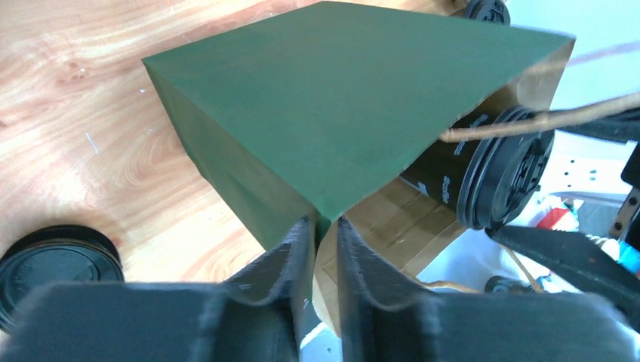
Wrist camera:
**Guess how far the point at column 302, row 65 is from the lens.**
Depth: 229 millimeters.

**In terms of distance from the camera, does the point at column 107, row 240 exceed the point at column 432, row 183? (yes/no)**
yes

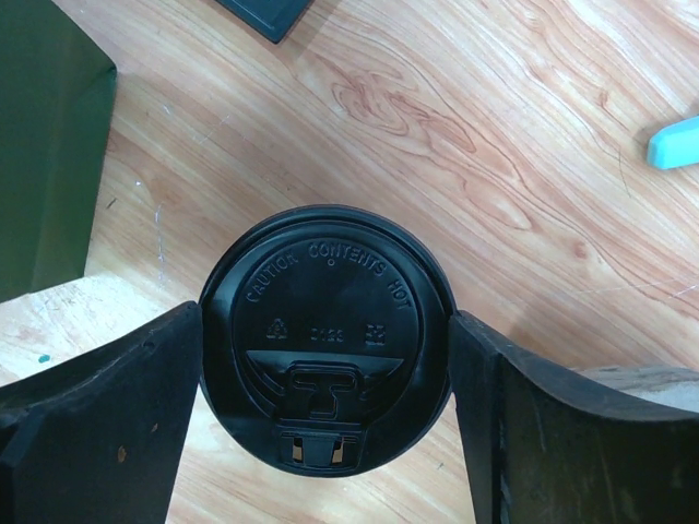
**Guess how far the point at column 26, row 396 is from the lens.**
Depth: 77 millimeters.

**In terms of distance from the camera, does the point at column 75, row 499 exceed the point at column 255, row 72? (yes/no)**
no

